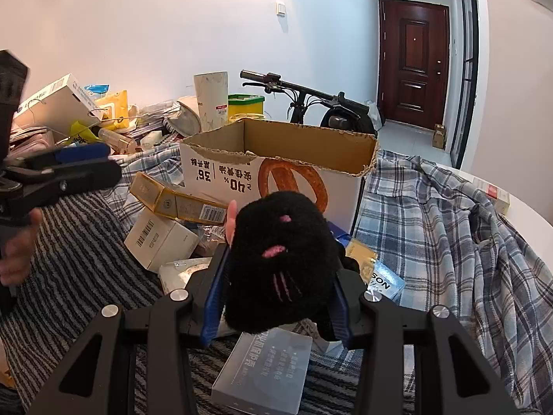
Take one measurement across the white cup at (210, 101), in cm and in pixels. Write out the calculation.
Real span ≈ 7.3 cm
Endpoints: (197, 103), (228, 99)
Span in the image = √((228 - 197)² + (103 - 99)²) = 31 px
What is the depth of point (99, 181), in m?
0.116
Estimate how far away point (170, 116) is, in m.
0.586
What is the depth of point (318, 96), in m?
0.820
